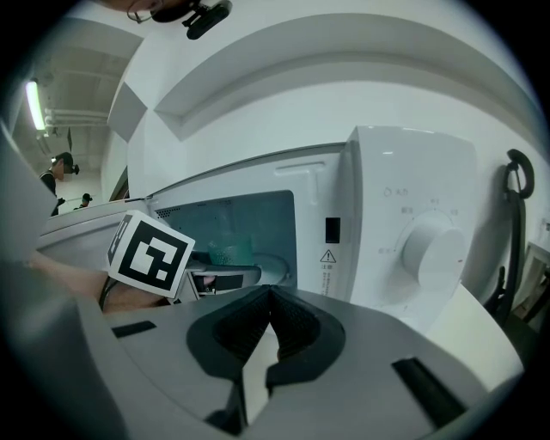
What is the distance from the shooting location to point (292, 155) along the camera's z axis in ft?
0.313

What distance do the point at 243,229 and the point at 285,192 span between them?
348mm

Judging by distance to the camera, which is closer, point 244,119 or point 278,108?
point 278,108

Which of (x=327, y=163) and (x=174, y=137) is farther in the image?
(x=174, y=137)

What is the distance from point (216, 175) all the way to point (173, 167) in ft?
1.955

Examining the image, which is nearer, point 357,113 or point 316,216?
point 316,216

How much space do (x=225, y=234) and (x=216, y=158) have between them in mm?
299

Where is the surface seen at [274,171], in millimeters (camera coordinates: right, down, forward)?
(0, -41, 104)

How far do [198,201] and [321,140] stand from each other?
1.165ft

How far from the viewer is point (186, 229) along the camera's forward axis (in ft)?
0.965

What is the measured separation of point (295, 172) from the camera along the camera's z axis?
0.098 meters

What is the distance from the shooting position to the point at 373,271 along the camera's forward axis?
64mm

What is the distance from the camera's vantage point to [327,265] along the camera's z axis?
102 mm

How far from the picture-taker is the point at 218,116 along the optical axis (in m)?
0.415

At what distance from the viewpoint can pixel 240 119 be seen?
0.390 metres

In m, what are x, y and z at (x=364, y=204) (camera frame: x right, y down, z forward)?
(0.048, -0.008, 0.060)

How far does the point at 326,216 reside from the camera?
9.5cm
